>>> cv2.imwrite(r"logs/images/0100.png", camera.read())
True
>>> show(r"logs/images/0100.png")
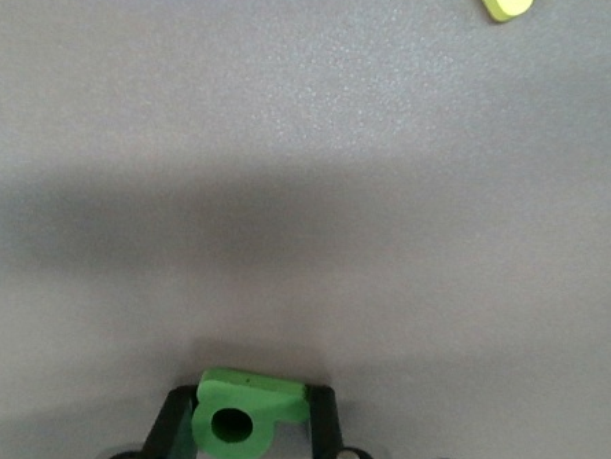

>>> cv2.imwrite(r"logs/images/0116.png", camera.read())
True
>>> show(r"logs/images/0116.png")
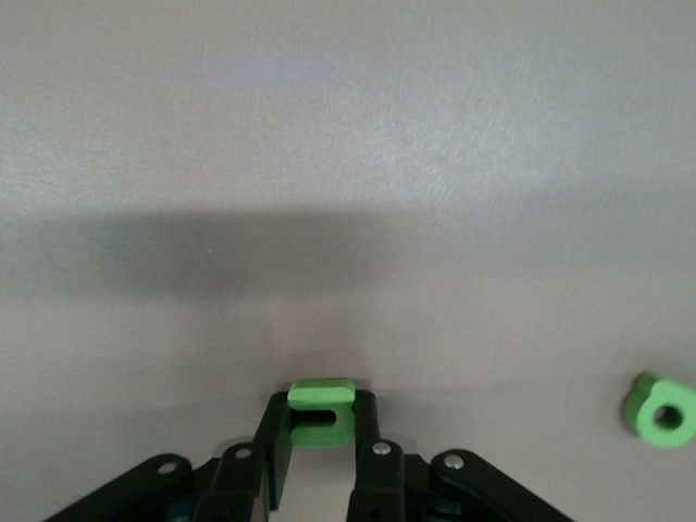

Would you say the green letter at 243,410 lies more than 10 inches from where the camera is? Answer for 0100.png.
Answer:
no
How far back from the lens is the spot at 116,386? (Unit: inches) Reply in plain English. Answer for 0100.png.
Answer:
It's about 6.0 inches away.
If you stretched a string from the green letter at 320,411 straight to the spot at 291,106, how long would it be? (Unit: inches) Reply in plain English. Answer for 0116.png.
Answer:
Just about 4.2 inches.
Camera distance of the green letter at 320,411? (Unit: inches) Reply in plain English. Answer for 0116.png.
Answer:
Approximately 6.0 inches.
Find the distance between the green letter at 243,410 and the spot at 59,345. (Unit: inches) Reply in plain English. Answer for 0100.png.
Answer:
I'd say 2.2 inches.
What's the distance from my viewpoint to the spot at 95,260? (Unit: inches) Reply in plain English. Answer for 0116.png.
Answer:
The spot at 95,260 sits about 5.7 inches away.
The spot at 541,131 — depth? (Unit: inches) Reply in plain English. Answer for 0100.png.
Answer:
The depth is 5.7 inches.
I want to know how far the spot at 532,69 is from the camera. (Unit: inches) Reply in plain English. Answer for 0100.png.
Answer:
Maybe 5.6 inches.
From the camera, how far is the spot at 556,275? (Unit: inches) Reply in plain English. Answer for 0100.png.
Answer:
6.0 inches.
